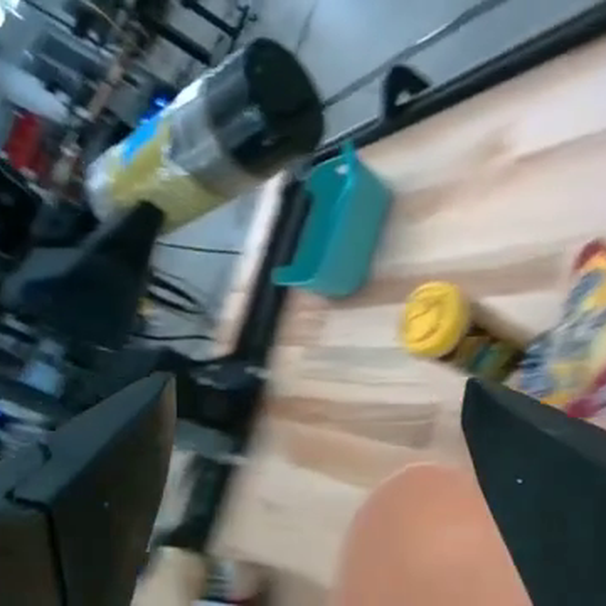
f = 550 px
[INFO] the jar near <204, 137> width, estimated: 4.1 cm
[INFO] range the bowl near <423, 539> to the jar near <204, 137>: 29.9 cm
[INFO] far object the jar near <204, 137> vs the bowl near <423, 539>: The bowl
